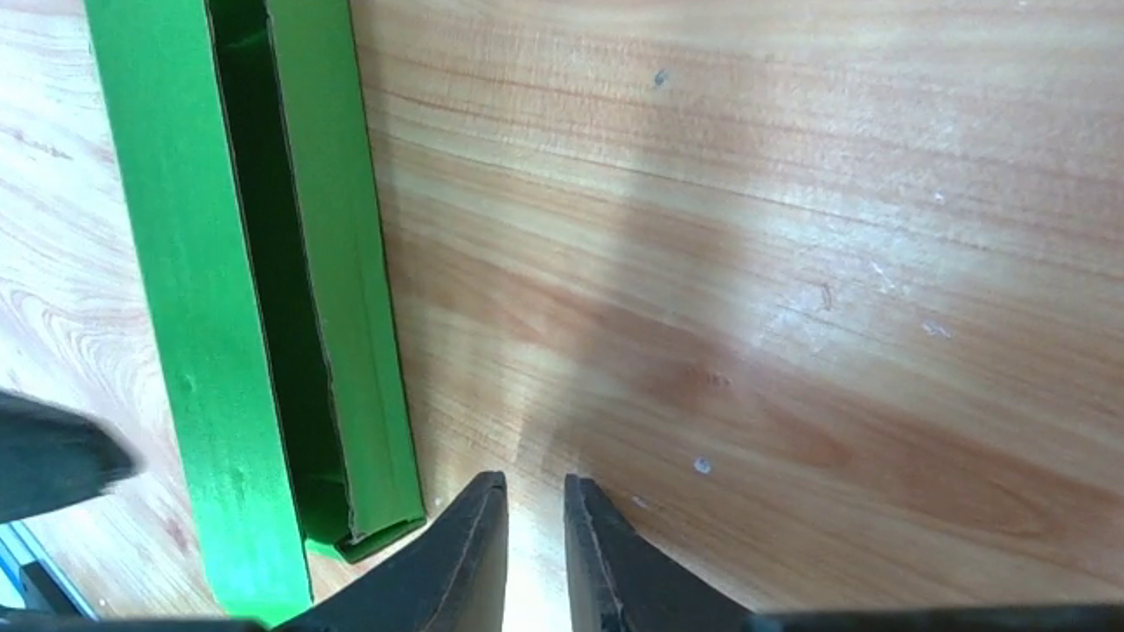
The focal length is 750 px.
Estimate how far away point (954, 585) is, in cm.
10.9
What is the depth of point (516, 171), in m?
0.144
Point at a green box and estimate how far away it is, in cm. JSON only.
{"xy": [208, 201], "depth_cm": 15.1}
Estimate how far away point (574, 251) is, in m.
0.139
